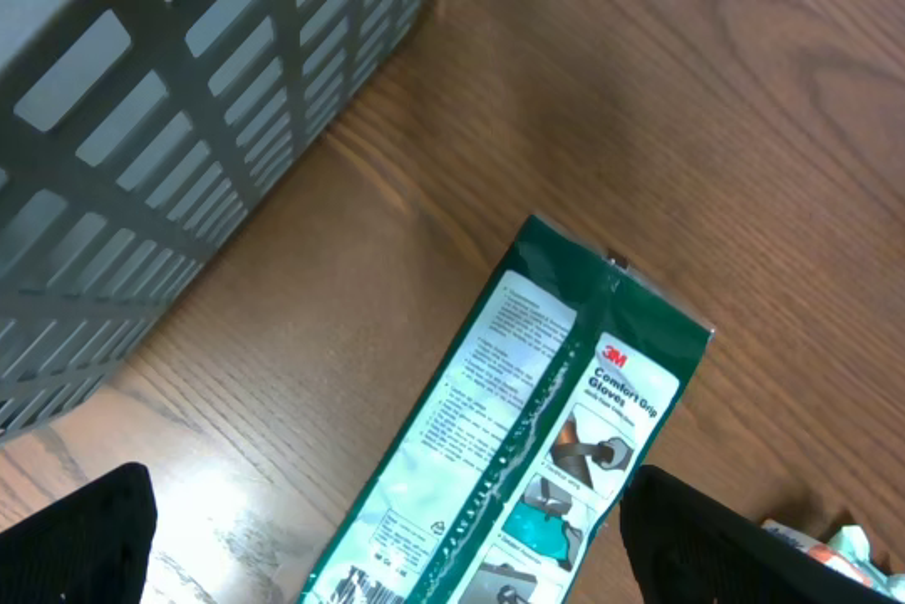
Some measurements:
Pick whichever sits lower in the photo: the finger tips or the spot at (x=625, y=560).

In the photo, the spot at (x=625, y=560) appears lower than the finger tips.

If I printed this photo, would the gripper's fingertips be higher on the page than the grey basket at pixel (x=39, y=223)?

No.

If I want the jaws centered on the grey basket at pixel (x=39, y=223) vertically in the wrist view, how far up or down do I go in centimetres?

3.3 centimeters up.

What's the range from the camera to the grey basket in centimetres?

That's 12.6 centimeters.

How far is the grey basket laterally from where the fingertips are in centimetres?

8.0 centimeters left, roughly.

